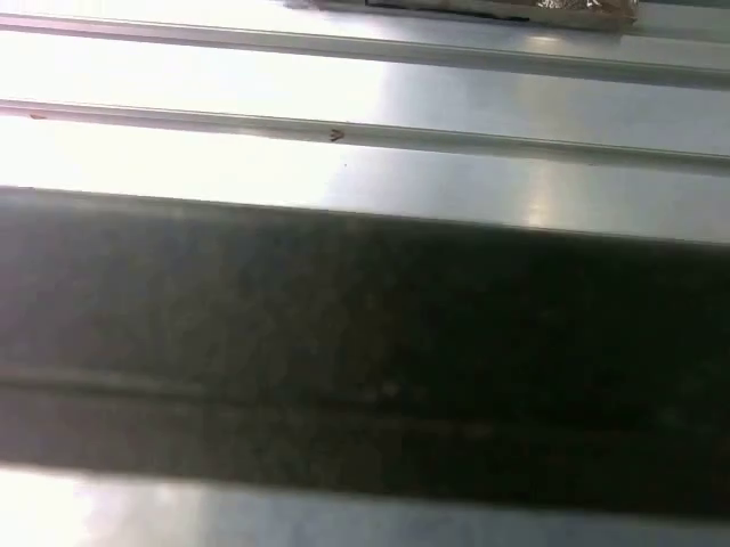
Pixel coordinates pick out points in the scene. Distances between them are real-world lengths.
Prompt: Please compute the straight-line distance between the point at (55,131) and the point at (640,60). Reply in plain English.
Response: Straight-line distance, the point at (55,131) to the point at (640,60): 263 mm.

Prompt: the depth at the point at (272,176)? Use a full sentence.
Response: The point at (272,176) appears at a camera distance of 197 mm.

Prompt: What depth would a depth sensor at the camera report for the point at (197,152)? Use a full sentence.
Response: In camera coordinates, the point at (197,152) has a depth of 197 mm.

